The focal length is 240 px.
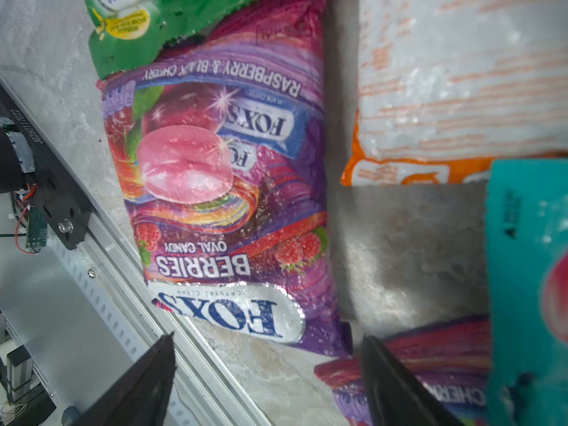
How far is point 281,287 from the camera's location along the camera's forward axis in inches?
4.00

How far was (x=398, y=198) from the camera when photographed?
0.105 m

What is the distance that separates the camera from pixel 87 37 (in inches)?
6.05

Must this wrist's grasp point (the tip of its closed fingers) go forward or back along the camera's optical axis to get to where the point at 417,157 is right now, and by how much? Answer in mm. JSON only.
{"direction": "back", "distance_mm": 20}

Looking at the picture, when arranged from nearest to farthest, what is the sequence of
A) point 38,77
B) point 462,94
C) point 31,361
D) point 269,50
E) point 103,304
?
1. point 462,94
2. point 269,50
3. point 38,77
4. point 103,304
5. point 31,361

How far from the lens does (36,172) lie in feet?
0.704

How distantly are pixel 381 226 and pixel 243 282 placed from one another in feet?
0.217

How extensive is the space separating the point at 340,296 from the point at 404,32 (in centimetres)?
10.7

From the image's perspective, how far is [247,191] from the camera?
95 mm

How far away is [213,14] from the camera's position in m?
0.097

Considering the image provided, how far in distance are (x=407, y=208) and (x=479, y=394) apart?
0.214ft

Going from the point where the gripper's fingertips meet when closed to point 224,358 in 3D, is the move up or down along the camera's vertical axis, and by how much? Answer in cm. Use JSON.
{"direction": "down", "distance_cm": 5.7}

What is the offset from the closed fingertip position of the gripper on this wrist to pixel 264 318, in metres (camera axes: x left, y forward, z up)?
(0.002, 0.011, 0.007)

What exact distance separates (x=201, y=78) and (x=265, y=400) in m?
0.201

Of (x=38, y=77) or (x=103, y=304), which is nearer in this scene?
(x=38, y=77)

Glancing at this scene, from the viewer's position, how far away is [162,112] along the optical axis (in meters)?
0.097

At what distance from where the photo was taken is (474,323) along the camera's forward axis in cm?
10.2

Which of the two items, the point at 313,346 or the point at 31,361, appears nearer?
the point at 313,346

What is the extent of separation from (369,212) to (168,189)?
0.091 metres

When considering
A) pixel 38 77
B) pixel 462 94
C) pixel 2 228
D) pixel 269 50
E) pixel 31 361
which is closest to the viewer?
pixel 462 94

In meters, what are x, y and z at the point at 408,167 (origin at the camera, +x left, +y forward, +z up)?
(-0.038, 0.077, 0.013)

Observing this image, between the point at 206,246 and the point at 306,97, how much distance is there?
0.234ft

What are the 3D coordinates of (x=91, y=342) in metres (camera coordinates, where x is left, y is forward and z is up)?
(0.251, 0.294, -0.158)

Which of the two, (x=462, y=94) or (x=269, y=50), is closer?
(x=462, y=94)

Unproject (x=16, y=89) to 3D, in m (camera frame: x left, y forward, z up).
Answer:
(0.254, 0.209, 0.110)

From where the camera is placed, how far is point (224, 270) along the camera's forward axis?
10.6cm

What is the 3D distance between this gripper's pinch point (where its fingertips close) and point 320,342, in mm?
26
